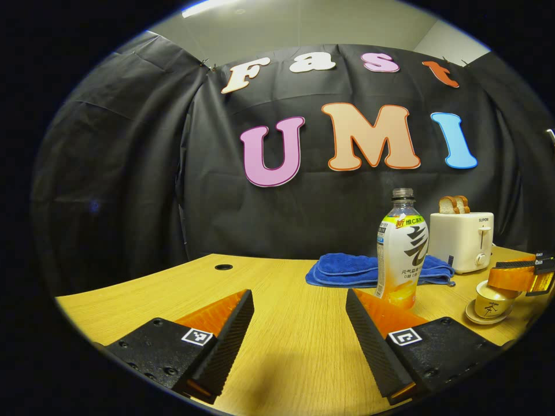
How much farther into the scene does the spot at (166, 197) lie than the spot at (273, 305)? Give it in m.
~0.560 m
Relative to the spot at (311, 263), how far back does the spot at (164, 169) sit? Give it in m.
~0.270 m
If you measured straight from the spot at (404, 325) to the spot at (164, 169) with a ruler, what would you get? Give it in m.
~1.048 m
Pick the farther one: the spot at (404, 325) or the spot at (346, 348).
the spot at (346, 348)
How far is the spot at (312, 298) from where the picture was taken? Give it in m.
~0.290 m
